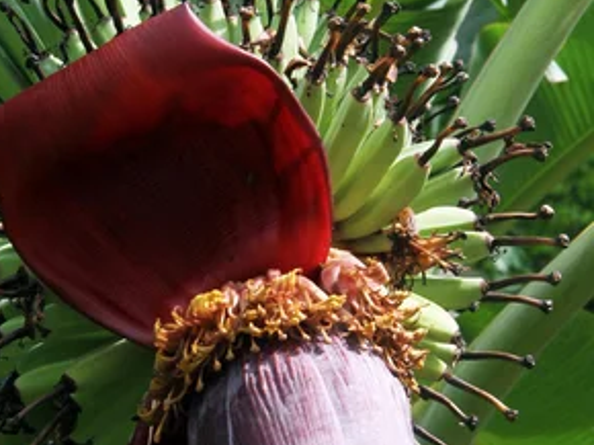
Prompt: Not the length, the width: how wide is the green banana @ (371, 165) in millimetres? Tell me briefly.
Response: Looks like 18 millimeters.

